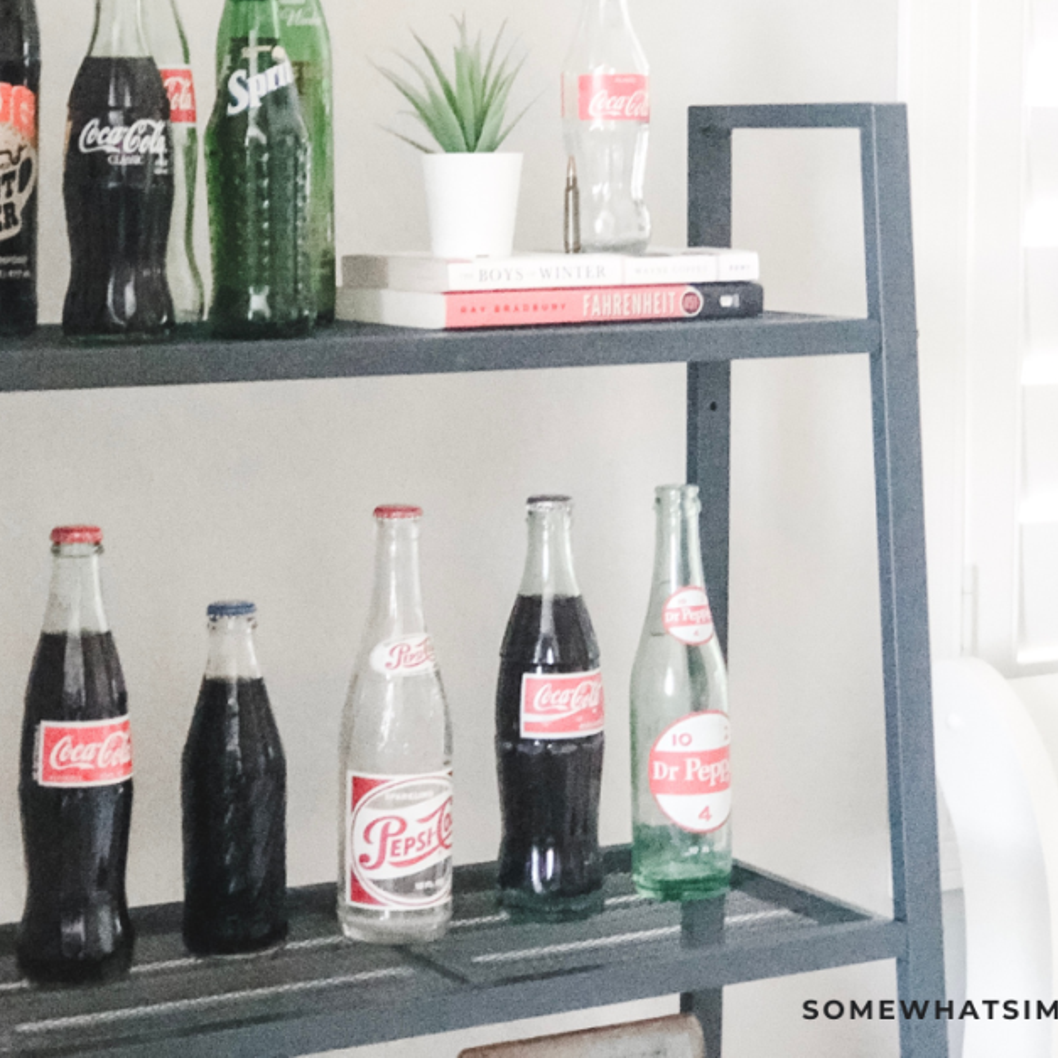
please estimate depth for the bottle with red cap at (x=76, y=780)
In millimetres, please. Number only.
1647

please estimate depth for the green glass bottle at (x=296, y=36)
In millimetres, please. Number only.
1723

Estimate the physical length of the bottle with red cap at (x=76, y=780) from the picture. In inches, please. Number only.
9.7

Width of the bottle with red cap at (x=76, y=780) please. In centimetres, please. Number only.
6.0

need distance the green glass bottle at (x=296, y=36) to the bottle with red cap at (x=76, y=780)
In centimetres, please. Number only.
43.3

